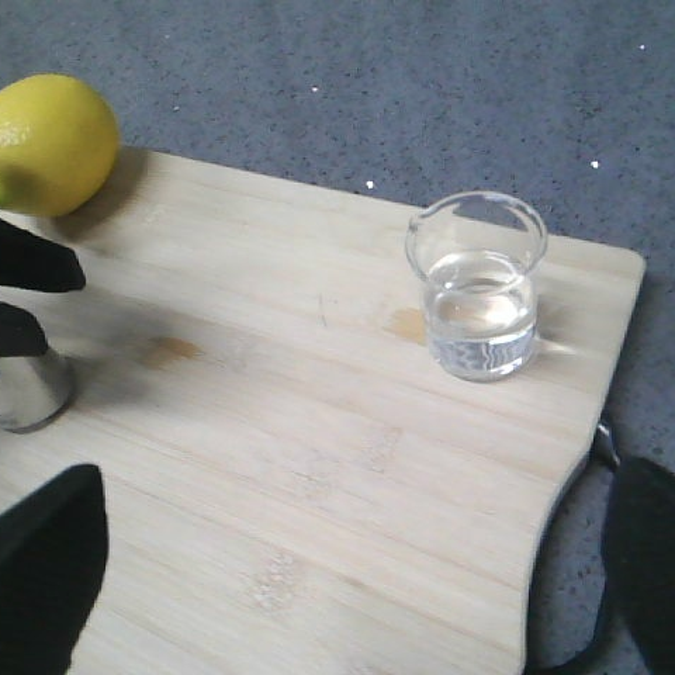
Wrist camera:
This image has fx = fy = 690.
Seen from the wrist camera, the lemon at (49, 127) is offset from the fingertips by 0.148 m left.
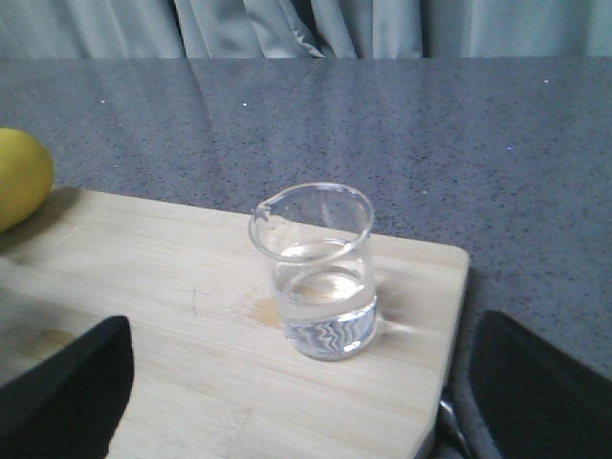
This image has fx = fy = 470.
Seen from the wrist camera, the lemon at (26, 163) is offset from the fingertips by 0.177 m left.
